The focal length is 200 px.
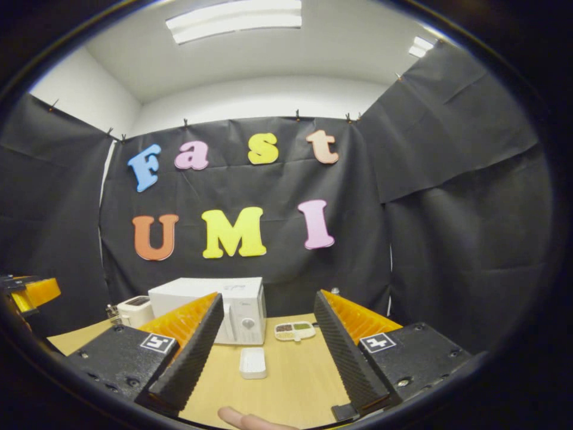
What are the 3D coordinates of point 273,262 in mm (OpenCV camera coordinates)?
(-69, 290, 998)

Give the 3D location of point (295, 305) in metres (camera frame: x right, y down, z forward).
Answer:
(0.061, 0.568, 0.955)

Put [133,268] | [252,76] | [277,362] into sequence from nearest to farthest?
[277,362] < [133,268] < [252,76]

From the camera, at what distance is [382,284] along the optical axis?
981 millimetres

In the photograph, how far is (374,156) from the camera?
1.13m

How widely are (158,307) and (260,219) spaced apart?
728 mm

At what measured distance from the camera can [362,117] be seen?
1.18 meters

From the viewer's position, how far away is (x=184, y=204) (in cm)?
100.6

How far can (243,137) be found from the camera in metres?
1.17

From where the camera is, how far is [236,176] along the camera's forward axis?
3.617ft

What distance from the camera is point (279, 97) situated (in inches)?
61.77

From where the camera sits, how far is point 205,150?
110.0cm

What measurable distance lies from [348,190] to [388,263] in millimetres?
565

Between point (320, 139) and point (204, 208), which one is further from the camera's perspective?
point (320, 139)

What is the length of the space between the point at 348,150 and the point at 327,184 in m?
0.34

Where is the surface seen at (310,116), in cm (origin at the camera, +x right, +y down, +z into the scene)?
(20.9, -85.7, 129.2)

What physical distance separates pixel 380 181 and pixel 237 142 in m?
0.97

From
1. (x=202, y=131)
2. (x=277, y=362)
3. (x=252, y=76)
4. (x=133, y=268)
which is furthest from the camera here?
(x=252, y=76)

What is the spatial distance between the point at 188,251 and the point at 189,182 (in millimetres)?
476

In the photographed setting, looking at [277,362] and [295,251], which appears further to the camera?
[295,251]

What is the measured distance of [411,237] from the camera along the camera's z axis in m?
0.84

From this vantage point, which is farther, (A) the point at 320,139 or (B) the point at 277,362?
(A) the point at 320,139

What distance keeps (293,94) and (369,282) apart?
197.6 centimetres
